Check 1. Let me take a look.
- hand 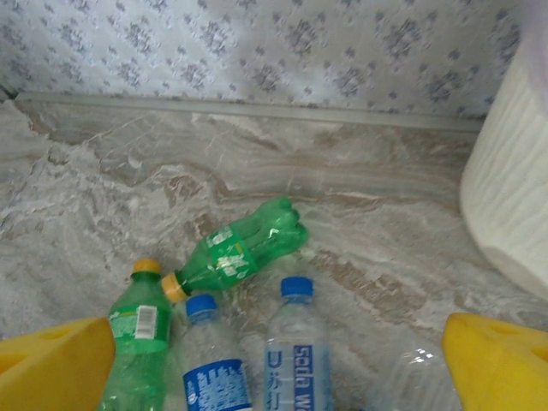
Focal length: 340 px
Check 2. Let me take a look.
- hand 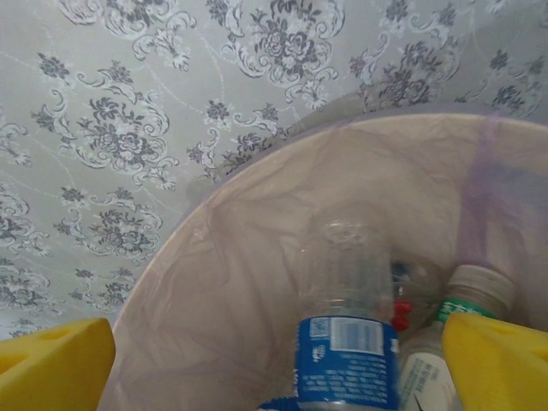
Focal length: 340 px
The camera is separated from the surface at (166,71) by 182mm.
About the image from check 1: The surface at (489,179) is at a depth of 283mm.
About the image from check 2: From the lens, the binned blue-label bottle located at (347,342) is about 191mm away.
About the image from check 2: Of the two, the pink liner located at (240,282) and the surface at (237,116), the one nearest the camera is the surface at (237,116).
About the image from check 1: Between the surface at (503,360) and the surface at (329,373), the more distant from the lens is the surface at (329,373).
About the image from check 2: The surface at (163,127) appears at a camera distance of 204mm.
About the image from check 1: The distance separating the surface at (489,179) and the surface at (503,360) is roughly 257mm.
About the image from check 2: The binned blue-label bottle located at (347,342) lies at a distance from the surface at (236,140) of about 141mm.
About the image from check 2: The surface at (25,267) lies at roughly 261mm from the camera.
